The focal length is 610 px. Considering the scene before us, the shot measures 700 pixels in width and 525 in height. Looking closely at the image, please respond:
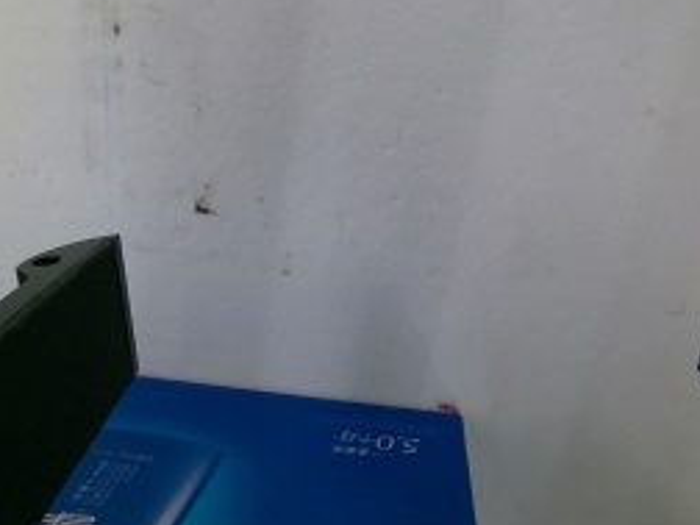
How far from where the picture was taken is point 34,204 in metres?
0.26

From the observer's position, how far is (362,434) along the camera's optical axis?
0.24 metres

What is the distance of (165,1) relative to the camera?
0.23 m

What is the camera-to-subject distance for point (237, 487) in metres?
0.21

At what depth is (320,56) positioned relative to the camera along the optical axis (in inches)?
8.91

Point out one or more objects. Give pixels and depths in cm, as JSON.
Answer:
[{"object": "box", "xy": [304, 495], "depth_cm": 20.5}]

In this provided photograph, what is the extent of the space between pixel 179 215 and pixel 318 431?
105mm

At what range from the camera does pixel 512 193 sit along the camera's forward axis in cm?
23.4

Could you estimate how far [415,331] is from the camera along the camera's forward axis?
0.26 meters

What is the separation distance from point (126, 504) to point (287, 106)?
15.0 cm

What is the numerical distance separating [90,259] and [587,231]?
0.20 metres

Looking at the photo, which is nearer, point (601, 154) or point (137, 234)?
point (601, 154)

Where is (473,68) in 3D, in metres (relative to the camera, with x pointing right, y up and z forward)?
(0.046, 0.073, 0.222)

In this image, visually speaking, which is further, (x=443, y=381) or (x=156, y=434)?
(x=443, y=381)

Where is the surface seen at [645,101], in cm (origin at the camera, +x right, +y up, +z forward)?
(11.0, 6.0, 21.9)

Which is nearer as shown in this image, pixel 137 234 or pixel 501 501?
pixel 137 234

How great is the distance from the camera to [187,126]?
0.24 m

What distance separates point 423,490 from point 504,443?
69mm
